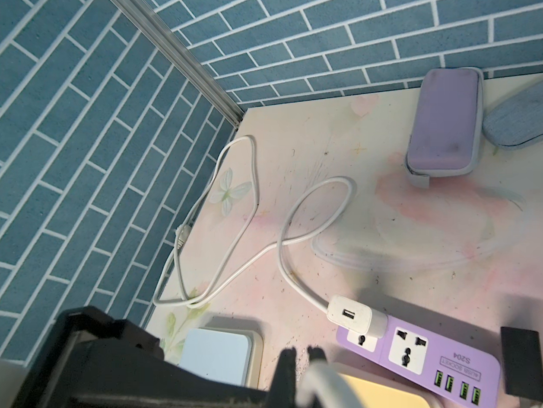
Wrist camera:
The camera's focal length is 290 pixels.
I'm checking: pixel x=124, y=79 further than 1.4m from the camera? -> no
